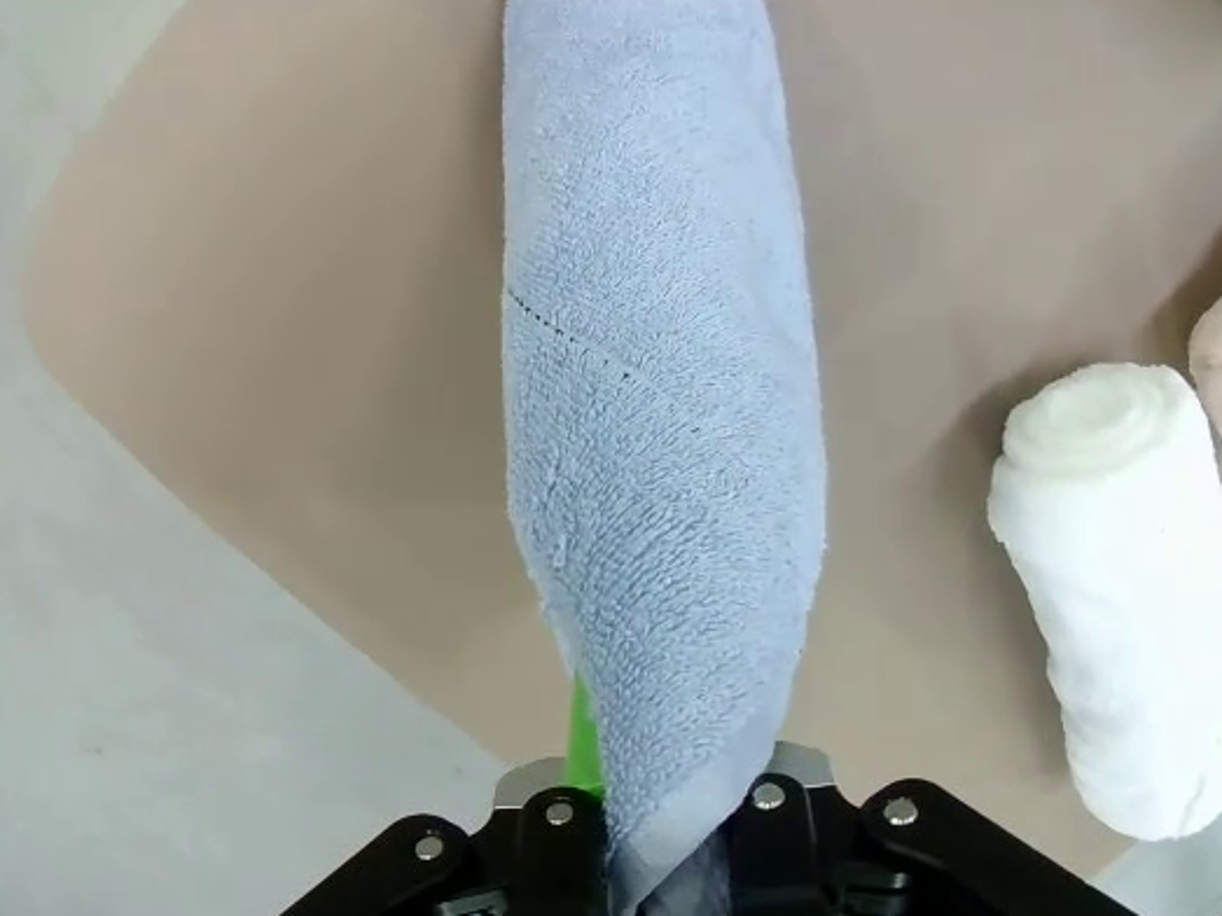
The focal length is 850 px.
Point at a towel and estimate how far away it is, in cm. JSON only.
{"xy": [662, 396], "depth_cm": 13.3}
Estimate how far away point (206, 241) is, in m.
0.25
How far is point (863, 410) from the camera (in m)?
0.28
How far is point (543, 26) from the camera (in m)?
0.18
